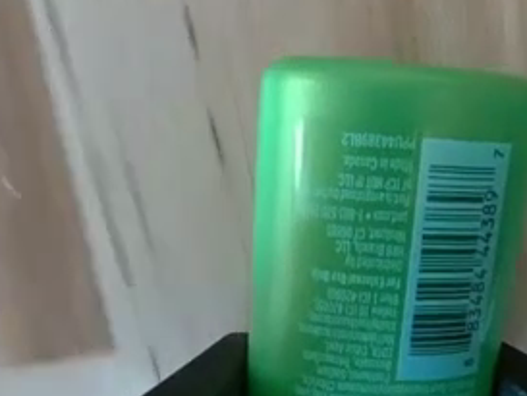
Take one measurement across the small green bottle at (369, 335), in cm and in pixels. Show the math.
Physical size ≈ 3.5 cm
Opposite edges: (251, 329), (500, 343)
Size in pixels = sqrt((500 - 251)^2 + (343 - 329)^2) = 249 px
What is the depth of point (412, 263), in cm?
7.9
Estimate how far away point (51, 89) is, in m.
0.101
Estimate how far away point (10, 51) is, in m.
0.099
